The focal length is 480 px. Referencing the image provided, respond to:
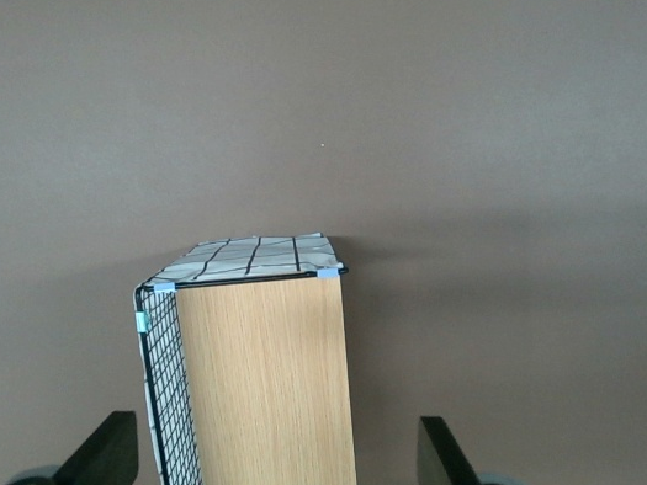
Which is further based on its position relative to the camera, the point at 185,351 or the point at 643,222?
the point at 643,222

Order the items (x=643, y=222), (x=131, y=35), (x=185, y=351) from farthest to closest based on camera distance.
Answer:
(x=643, y=222)
(x=131, y=35)
(x=185, y=351)

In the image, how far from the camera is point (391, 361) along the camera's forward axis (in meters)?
0.58

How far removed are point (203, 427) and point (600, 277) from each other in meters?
0.49

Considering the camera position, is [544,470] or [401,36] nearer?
[401,36]

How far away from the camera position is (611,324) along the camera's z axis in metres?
0.59

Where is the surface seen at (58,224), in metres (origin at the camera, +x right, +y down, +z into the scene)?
(-0.306, -0.021, 0.542)

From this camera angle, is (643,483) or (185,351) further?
(643,483)

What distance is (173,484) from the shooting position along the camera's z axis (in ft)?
1.17

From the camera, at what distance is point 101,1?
1.712 feet

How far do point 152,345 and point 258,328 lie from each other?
0.08 meters

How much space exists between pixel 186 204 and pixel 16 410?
33.0cm

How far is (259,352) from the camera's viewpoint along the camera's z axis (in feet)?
1.29

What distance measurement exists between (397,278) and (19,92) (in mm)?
479

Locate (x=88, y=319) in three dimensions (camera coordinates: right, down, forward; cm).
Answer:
(-28.0, 9.2, 55.5)

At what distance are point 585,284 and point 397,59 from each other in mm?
351

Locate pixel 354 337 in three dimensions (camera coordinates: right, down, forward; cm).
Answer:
(3.7, 11.6, 57.7)

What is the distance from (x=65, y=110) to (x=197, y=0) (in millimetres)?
191

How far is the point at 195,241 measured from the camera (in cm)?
55.7

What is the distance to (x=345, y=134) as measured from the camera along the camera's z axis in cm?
55.2

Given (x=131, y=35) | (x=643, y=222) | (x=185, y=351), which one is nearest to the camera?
(x=185, y=351)

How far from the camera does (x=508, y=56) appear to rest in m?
0.55

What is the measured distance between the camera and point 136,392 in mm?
563
